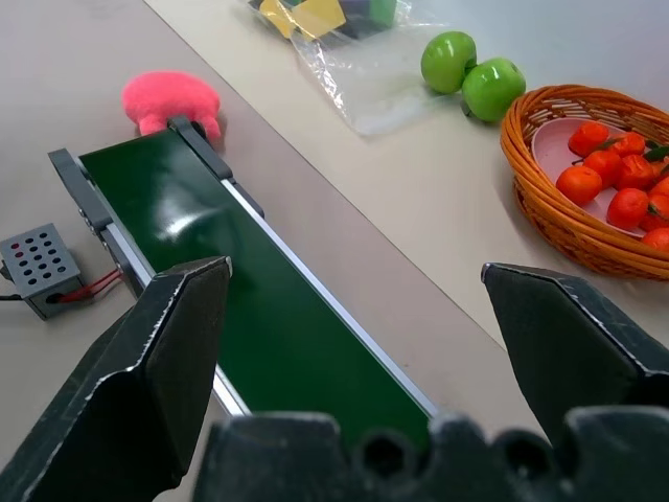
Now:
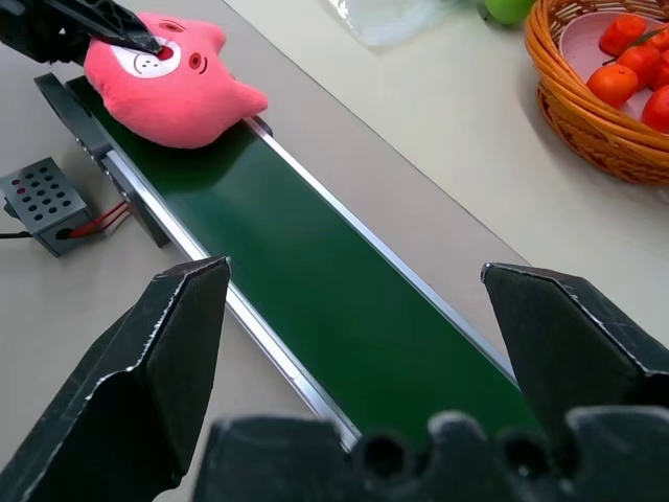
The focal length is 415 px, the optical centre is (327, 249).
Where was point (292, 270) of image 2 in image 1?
[270, 349]
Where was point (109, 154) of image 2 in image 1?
[108, 226]
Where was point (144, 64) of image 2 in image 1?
moved
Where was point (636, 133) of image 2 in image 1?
[598, 232]
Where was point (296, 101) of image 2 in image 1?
[289, 182]
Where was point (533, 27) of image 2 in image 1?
[507, 130]
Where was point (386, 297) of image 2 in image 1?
[359, 381]
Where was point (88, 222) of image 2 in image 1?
[80, 288]
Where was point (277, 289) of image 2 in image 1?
[255, 367]
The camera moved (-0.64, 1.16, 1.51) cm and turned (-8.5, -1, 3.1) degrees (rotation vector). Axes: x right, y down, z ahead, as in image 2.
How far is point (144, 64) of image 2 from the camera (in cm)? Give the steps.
Same point in image 1: it moved, so can't triangulate
Estimated depth: about 23.5 cm
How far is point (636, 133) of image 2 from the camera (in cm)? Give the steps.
Same point in image 1: (598, 232)
Lens distortion: small
With the camera's turn undone = (598, 232) rotated by (8.5, 1, -3.1) degrees = (611, 153)
Disparity in x = 611 - 636 = -25 px
Pixels from centre = 611 - 327 = 284 px
Depth = (focal length * move right - pixels from centre * move ahead) / disparity = (415 * (-0.64) - 284 * 1.51) / (-25) = (-265.6 - 428.84) / (-25) = -694.44 / (-25) = 27.8 cm
